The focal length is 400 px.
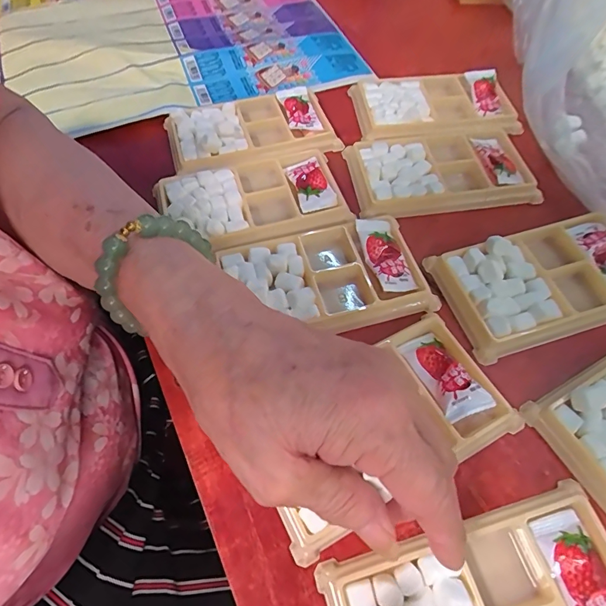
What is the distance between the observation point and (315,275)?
0.264 m

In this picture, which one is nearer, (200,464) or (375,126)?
(200,464)

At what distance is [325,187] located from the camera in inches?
11.86

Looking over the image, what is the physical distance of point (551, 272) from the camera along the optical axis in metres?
0.265

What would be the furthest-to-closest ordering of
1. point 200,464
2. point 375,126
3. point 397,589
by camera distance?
point 375,126, point 200,464, point 397,589

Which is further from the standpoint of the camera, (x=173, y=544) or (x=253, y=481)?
(x=173, y=544)

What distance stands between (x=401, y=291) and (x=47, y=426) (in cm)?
22.8

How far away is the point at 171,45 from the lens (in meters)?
0.415

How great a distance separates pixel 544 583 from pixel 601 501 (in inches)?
2.06

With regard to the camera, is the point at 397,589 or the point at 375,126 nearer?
the point at 397,589

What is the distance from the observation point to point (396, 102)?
1.164 feet

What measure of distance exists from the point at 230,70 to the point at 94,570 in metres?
0.450

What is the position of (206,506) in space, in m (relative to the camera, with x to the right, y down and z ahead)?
(-0.048, 0.102, 0.202)

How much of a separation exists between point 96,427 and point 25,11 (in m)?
0.482

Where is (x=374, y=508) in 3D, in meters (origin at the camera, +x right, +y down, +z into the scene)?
(0.028, 0.079, 0.155)

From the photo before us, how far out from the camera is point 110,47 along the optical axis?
0.401 m

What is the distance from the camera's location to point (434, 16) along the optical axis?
1.683ft

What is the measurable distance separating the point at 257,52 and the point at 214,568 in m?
0.485

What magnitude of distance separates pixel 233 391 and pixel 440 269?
0.603 ft

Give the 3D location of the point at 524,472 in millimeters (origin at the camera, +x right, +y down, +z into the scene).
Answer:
(117, 90, 213)

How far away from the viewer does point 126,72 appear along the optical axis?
38.9cm

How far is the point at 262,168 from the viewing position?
12.59 inches

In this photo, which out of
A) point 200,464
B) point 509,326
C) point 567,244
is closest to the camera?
point 200,464
